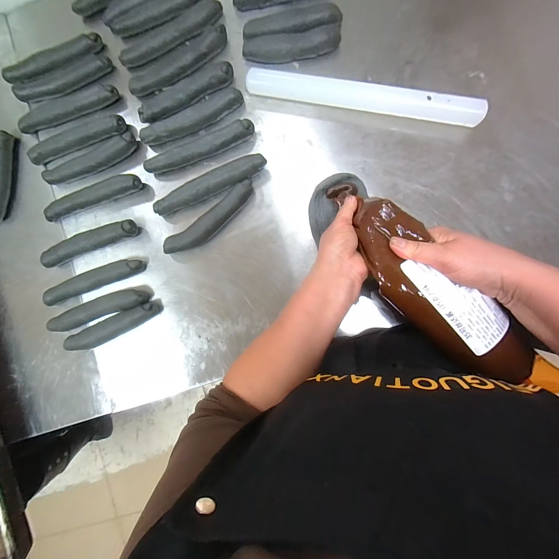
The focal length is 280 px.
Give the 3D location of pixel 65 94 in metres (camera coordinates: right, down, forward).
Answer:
(-0.341, -0.296, 0.428)

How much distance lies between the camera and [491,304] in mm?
284

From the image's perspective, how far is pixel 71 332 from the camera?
415mm

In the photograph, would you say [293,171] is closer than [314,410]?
No

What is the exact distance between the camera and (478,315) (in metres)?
0.280

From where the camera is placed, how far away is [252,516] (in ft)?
0.528

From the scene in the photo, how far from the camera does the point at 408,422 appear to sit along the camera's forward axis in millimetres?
184

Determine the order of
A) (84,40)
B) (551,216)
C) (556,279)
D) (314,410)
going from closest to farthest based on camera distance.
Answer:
1. (314,410)
2. (556,279)
3. (551,216)
4. (84,40)

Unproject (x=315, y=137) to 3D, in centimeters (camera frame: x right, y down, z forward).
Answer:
(5.2, -20.8, 40.6)

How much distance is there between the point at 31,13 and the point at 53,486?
174.1 cm

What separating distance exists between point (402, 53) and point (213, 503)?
0.563 metres

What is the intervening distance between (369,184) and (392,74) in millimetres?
163

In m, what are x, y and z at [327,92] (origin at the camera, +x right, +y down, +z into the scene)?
(0.069, -0.269, 0.399)

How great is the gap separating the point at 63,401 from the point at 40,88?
0.502 m

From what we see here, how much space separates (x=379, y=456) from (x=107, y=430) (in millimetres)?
1538

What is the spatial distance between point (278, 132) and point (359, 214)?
0.613 feet

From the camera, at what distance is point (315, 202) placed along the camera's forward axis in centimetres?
39.2

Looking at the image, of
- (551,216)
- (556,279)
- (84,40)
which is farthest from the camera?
(84,40)

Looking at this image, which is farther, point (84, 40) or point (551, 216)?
point (84, 40)

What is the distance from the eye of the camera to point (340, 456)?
17.5cm

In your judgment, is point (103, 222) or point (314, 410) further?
point (103, 222)

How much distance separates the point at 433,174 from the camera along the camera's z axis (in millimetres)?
389

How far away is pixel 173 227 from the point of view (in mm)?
424
